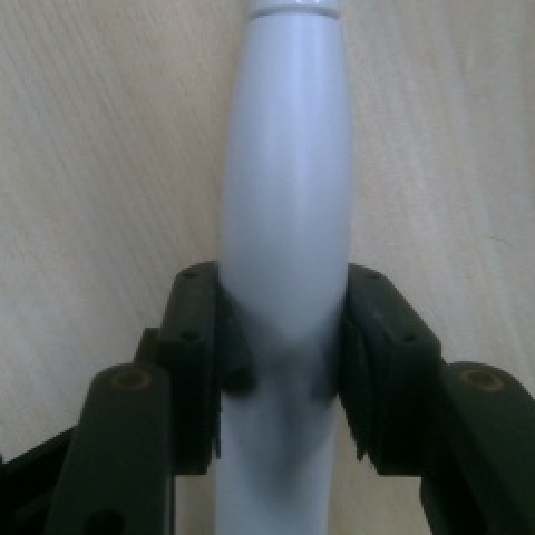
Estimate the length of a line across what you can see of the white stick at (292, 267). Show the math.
Real span ≈ 2.1 cm
Endpoints: (221, 265), (345, 269)
Apparent span = √((345 - 221)² + (269 - 265)²) = 124 px
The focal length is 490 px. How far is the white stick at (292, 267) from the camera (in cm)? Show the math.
Depth = focal length × real span / apparent span = 490 × 2.1 / 124 = 8.3 cm
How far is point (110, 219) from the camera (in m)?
0.117
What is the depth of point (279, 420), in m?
0.082
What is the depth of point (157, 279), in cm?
12.1
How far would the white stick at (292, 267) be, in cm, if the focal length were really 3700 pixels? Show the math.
Depth = focal length × real span / apparent span = 3700 × 2.1 / 124 = 62.7 cm
